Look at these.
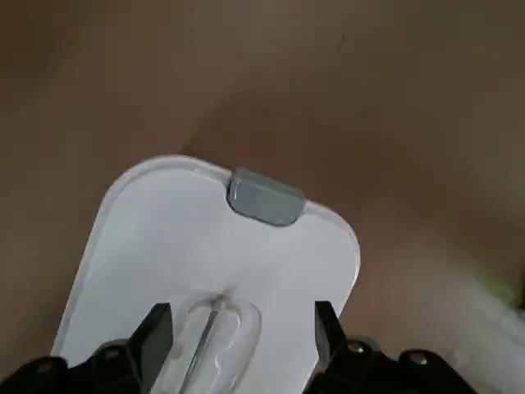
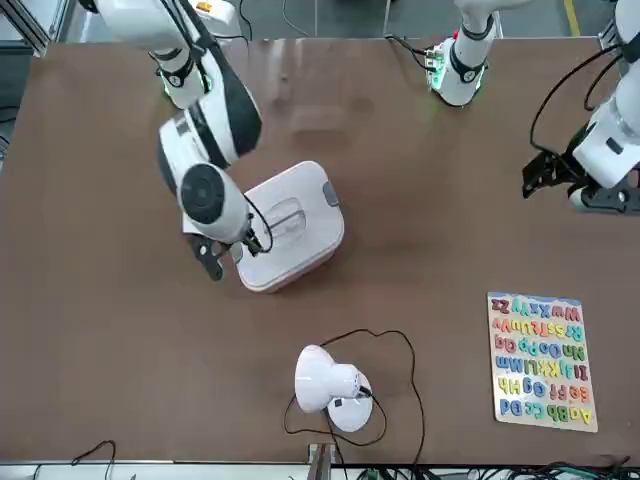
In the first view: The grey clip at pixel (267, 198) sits 259 mm from the camera.
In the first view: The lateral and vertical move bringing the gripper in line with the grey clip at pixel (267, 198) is 11 mm to the right and 42 mm up.
